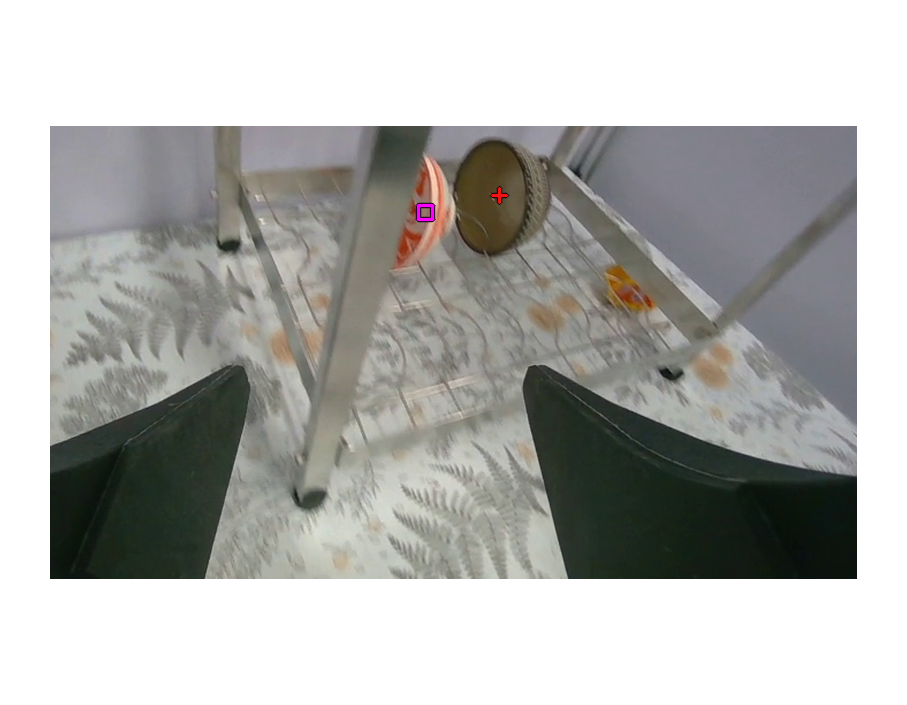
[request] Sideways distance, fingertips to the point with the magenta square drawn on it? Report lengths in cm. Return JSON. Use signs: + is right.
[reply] {"right_cm": 3}
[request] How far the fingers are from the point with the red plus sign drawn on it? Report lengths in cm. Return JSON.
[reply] {"result_cm": 36}
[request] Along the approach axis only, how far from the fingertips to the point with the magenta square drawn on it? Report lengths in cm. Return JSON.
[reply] {"result_cm": 23}
